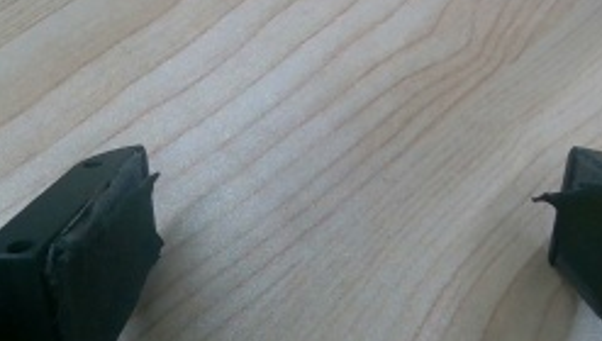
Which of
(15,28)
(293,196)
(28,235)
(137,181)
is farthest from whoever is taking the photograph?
(15,28)

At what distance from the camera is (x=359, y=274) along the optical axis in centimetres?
9.9

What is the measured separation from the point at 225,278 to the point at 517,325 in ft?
0.180

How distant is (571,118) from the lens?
0.114 meters

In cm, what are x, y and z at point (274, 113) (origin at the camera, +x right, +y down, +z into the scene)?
(-0.6, -1.2, 11.6)

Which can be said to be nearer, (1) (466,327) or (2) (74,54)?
(1) (466,327)

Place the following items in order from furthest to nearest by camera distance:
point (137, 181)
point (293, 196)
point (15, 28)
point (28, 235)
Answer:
point (15, 28) → point (293, 196) → point (137, 181) → point (28, 235)

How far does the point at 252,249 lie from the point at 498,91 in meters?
0.065

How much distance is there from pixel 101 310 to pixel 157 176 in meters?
0.037

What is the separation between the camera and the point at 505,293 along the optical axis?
0.097 metres

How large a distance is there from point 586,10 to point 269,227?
94 millimetres

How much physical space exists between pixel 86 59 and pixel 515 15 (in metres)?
0.102

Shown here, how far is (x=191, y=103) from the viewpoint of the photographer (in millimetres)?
117

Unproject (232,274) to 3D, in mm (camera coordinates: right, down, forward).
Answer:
(-13, 20, 100)

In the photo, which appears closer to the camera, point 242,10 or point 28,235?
point 28,235

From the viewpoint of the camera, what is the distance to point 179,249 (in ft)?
0.336

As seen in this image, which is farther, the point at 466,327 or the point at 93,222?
the point at 466,327

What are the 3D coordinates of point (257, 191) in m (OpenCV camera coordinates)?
(-0.009, 0.004, 0.108)

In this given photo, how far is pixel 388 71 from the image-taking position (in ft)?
0.395

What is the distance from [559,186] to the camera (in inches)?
4.21

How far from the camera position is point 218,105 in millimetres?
117

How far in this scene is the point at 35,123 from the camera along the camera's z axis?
0.116m

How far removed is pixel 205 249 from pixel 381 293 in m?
0.035
